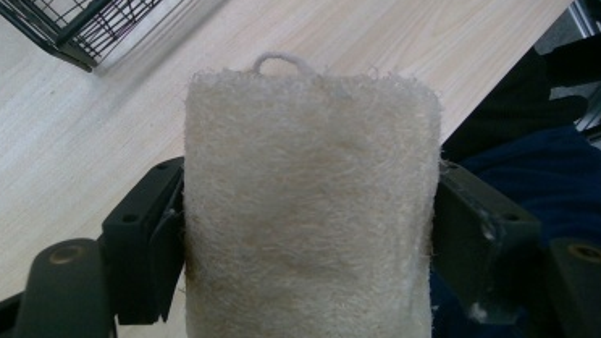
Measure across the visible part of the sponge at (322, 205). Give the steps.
Physical size ≈ 5.5 cm
Endpoints: (184, 205), (432, 205)
Size in the image = 432 − 184 = 248 px
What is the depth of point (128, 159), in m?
0.210
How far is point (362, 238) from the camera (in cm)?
6.9
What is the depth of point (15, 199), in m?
0.195
